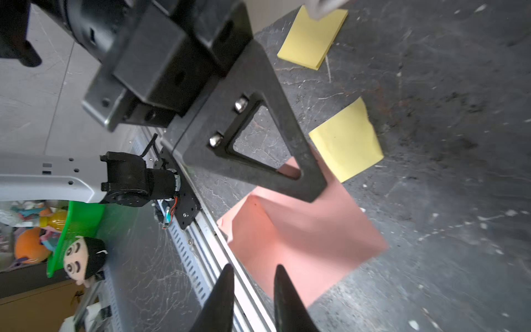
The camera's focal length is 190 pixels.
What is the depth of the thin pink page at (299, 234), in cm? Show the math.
Physical size ≈ 7.3 cm
Endpoints: (250, 274), (350, 195)
Size in pixels = √((350 - 250)² + (274 - 195)²) = 127 px
Depth = focal length × physical size / size in pixels = 190 × 7.3 / 127 = 10.9 cm
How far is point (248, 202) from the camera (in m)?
0.12
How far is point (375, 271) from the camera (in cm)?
21.3
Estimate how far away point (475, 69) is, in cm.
18.2
